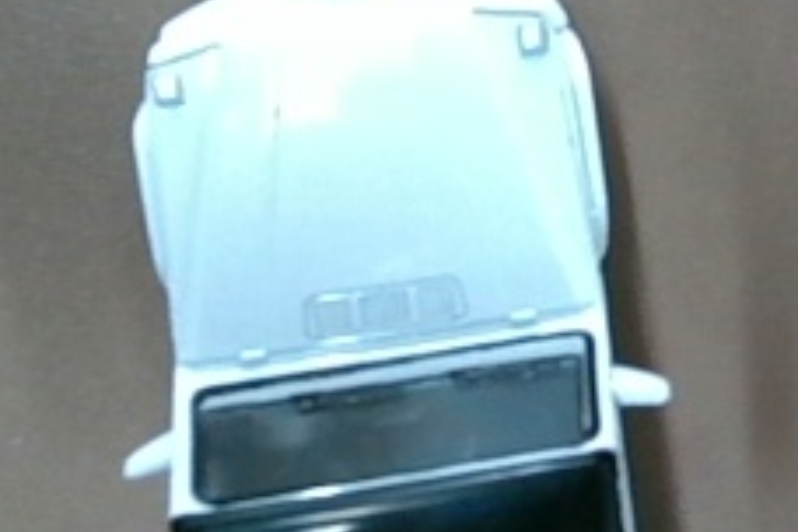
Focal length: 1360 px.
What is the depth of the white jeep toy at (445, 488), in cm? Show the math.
Real size: about 4.5 cm
Opposite edges: (172, 506), (629, 476)
Size in the image = sqrt((629 - 172)^2 + (506 - 476)^2) = 458 px
Distance = focal length * real size / size in the image = 1360 * 4.5 / 458 = 13.4 cm
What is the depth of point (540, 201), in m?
0.148
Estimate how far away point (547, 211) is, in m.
0.148
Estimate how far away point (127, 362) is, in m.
0.174
